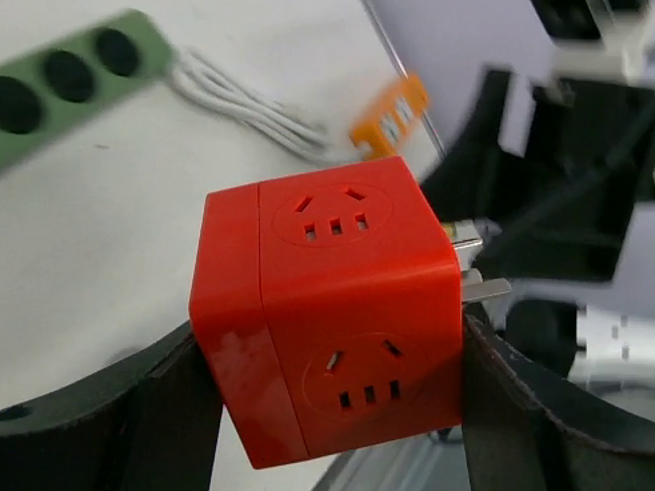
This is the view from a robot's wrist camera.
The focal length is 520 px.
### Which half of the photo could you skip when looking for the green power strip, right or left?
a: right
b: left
a

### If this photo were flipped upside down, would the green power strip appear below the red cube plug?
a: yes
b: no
a

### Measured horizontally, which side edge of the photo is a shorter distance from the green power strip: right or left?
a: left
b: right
a

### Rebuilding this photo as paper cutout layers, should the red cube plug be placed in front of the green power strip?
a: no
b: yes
b

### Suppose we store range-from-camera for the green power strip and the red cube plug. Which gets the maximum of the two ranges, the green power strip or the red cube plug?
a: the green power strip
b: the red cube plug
a

